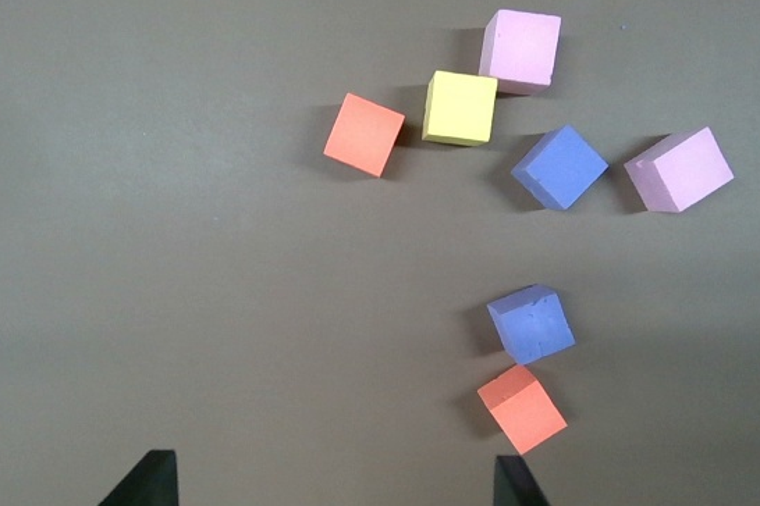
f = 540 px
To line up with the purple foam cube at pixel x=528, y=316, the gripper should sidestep right.
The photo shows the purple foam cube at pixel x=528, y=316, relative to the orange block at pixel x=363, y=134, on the right.
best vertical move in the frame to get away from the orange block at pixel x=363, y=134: down
